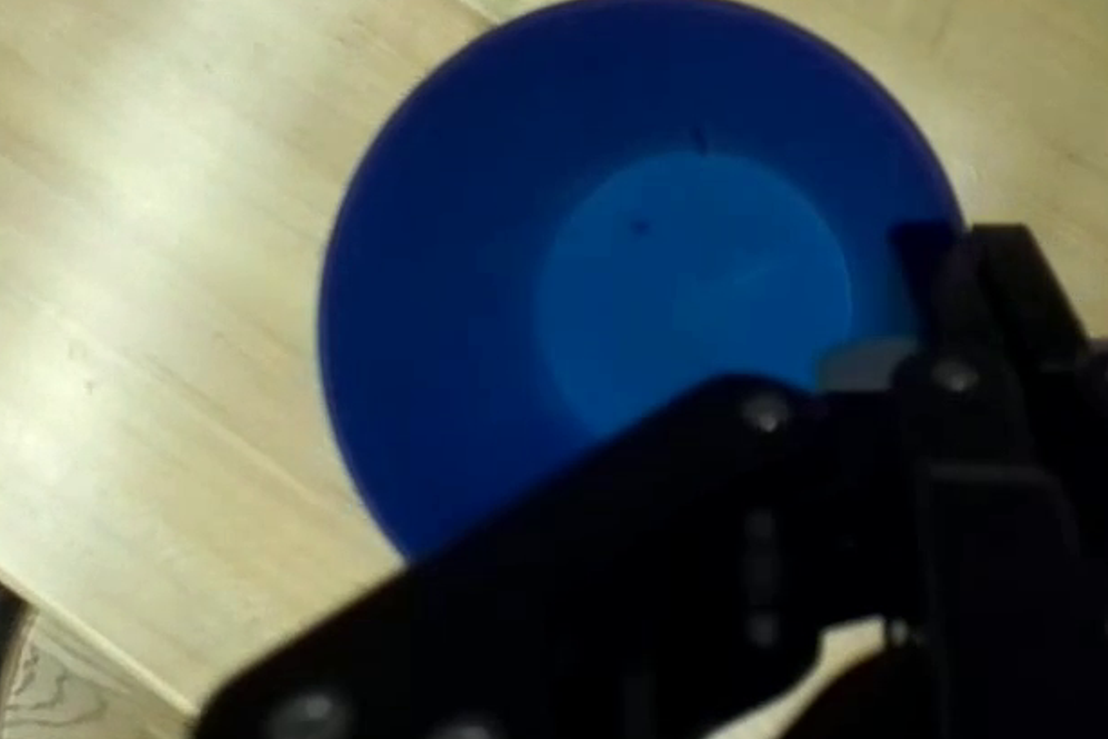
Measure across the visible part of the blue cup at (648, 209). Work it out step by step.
True span ≈ 7.9 cm
Edge pixels: (319, 352), (895, 103)
Span in the image = √((895 - 319)² + (352 - 103)²) = 628 px
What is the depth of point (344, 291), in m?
0.17
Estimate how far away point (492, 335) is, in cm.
18.9
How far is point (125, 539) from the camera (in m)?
0.47
